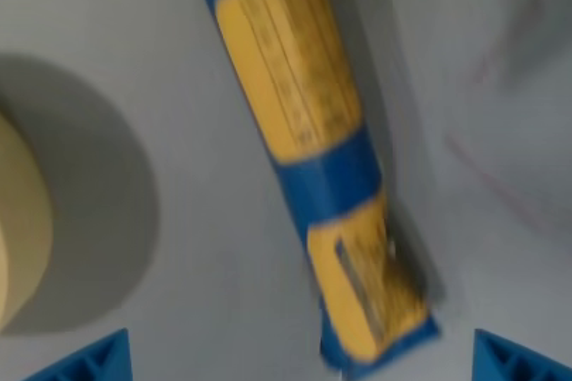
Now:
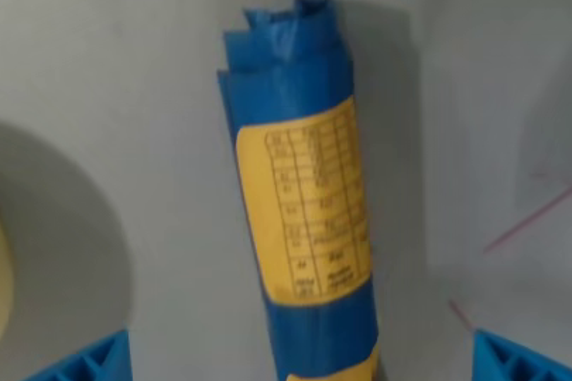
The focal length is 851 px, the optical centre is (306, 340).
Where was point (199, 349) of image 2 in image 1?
[227, 234]
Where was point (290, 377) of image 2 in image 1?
[309, 231]
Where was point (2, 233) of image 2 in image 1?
[32, 158]
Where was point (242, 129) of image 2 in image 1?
[218, 0]
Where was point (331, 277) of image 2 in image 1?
[326, 125]
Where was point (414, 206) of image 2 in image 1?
[395, 54]
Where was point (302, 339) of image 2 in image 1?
[312, 190]
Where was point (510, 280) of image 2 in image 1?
[499, 107]
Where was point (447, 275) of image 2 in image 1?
[439, 116]
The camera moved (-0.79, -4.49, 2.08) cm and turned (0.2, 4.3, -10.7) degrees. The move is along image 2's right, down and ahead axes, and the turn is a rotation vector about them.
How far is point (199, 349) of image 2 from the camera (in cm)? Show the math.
Same point in image 1: (227, 234)
Lens distortion: small
Corrected for the turn = (227, 234) rotated by (-0.2, -4.3, 10.7) degrees = (184, 217)
Parallax in y = 217 - 349 = -132 px
Pixels from centre = 217 - 340 = -123 px
Depth = (focal length * move down - pixels from centre * move ahead) / parallax = (851 * (-4.49) - (-123) * 2.08) / (-132) = (-3820.99 - (-255.84)) / (-132) = -3565.15 / (-132) = 27.0 cm
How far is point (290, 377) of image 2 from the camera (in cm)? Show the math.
Same point in image 1: (309, 231)
Lens distortion: small
Corrected for the turn = (309, 231) rotated by (-0.2, -4.3, 10.7) degrees = (265, 230)
Parallax in y = 230 - 377 = -147 px
Pixels from centre = 230 - 340 = -110 px
Depth = (focal length * move down - pixels from centre * move ahead) / parallax = (851 * (-4.49) - (-110) * 2.08) / (-147) = (-3820.99 - (-228.8)) / (-147) = -3592.19 / (-147) = 24.4 cm
